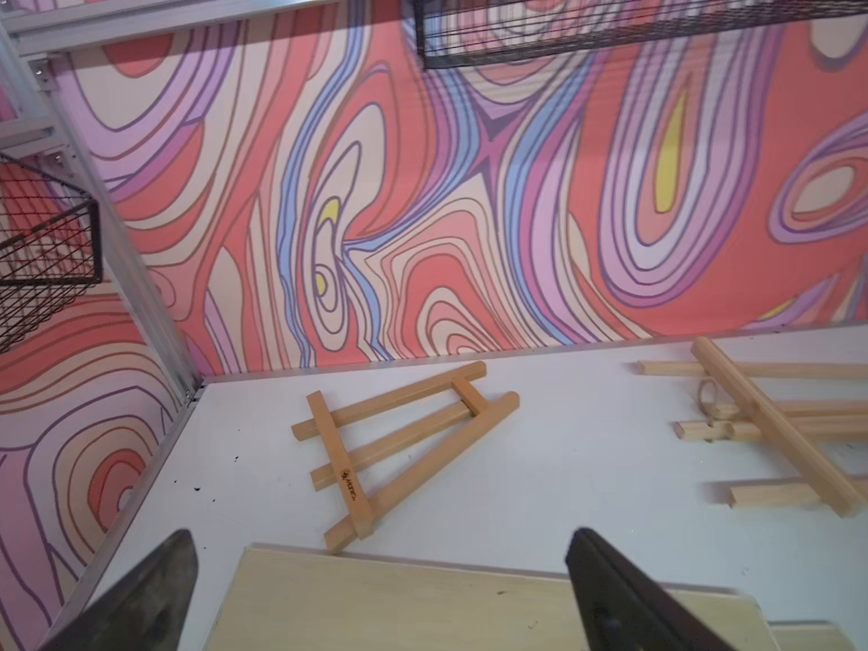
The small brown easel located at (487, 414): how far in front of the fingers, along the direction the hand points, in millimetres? 313 millimetres
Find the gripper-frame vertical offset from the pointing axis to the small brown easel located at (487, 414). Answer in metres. 0.201 metres down
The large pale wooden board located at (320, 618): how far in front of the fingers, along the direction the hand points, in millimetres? 140 millimetres
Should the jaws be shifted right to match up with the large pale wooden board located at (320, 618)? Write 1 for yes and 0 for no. 0
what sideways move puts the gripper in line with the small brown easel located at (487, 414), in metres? 0.130 metres right
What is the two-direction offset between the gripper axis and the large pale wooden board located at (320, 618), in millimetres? 55 millimetres left, then 285 millimetres down
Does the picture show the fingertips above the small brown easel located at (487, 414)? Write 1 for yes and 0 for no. 0
